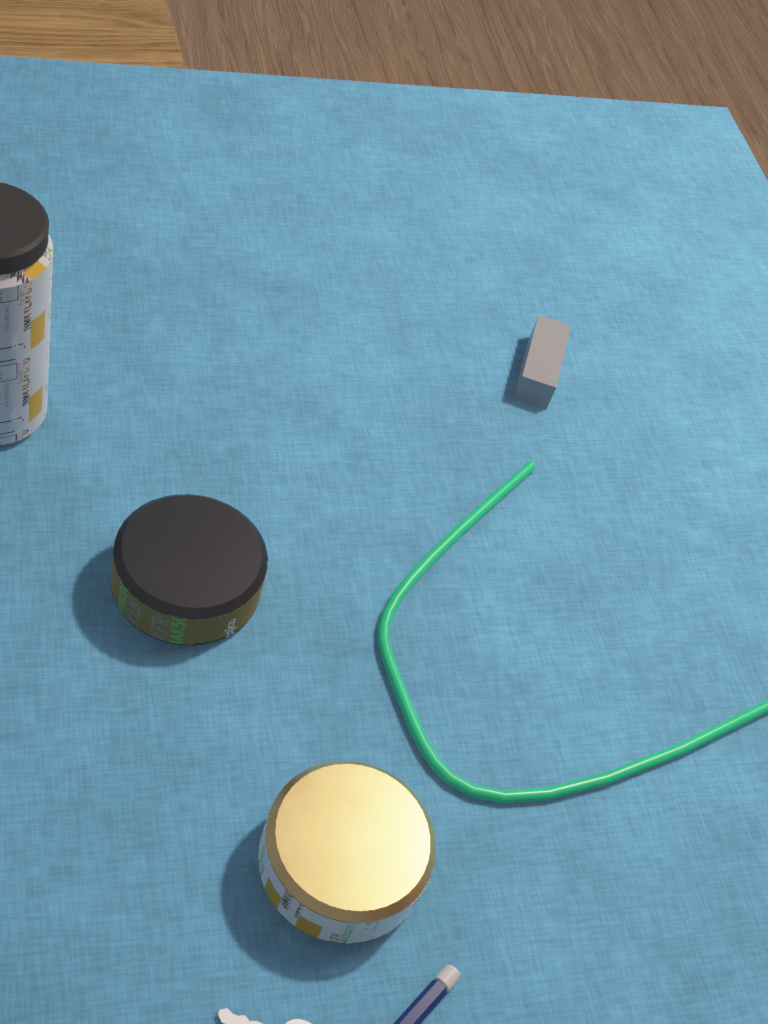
**The spot at (643, 54) nearer to the lens than the spot at (316, 465)? Write 1 for yes and 0 for no.**
0

**Compute the norm of the vector from the block near (542, 362) to the spot at (316, 465). (in cm)**
around 18.1 cm

**Tell me how far into the scene the block near (542, 362) sits, measured from the camera. (in cm)**
around 92.8 cm

**Compute the depth of the spot at (261, 591) in camera coordinates. (in cm)**
around 76.4 cm

